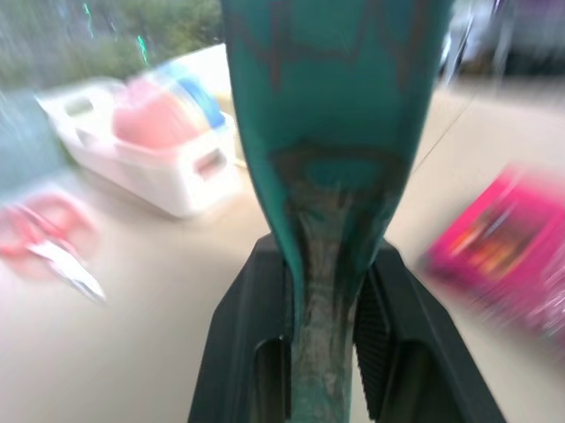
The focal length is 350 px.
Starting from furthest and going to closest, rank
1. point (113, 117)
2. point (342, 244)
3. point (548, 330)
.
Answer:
point (113, 117)
point (548, 330)
point (342, 244)

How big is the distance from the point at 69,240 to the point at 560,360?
376mm

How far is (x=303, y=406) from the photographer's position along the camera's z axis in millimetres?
80

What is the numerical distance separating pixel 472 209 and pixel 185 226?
0.759 feet

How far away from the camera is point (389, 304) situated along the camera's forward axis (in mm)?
63

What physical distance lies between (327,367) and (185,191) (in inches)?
10.15

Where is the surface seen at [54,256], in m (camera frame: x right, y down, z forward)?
(-0.203, 0.039, 0.305)

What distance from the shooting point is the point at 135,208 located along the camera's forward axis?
332 millimetres

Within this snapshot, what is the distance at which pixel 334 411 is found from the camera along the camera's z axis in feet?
0.26

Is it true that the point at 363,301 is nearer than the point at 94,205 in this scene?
Yes

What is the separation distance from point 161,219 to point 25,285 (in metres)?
0.12

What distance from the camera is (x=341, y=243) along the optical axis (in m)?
0.06

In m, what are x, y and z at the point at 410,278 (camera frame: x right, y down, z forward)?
(0.025, 0.013, 0.069)

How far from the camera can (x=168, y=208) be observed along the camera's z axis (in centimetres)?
31.8

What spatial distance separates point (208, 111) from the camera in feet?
1.05

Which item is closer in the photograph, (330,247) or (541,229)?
(330,247)

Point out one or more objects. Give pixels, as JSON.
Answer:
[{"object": "white bin", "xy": [160, 142]}]

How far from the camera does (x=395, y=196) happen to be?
0.06 metres
